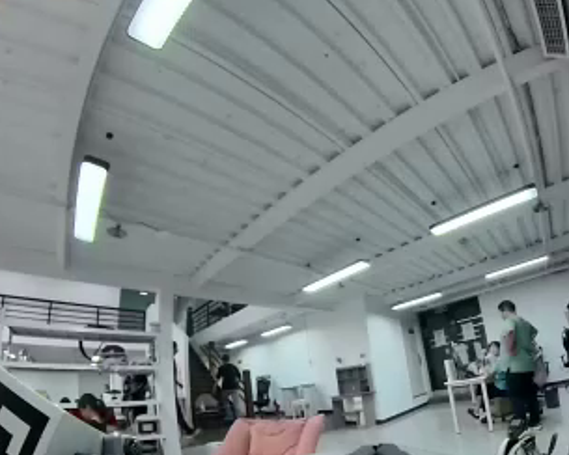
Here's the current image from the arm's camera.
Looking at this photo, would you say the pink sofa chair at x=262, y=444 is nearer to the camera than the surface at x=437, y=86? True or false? True.
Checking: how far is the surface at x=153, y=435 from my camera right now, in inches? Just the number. 111.5
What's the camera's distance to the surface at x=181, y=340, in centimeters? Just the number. 608.8
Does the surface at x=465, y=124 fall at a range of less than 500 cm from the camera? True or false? True.
